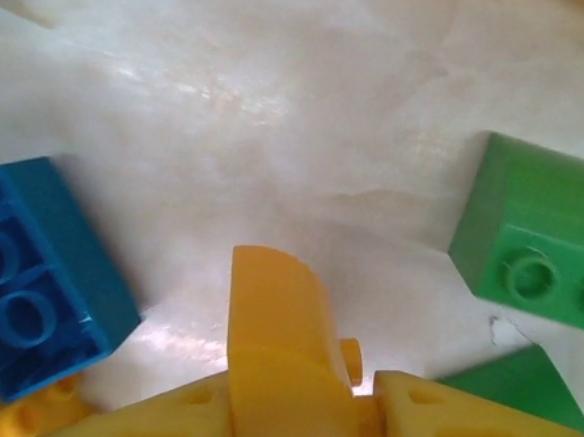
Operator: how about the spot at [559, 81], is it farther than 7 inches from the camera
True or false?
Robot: false
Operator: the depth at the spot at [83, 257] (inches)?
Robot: About 4.8 inches from the camera.
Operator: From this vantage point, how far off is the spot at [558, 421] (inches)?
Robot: It's about 4.4 inches away.
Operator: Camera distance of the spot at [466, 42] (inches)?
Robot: Roughly 4.5 inches.
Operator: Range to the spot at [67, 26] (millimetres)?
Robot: Roughly 124 millimetres from the viewpoint.
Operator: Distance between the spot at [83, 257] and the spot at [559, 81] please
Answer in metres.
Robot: Looks like 0.118 metres.
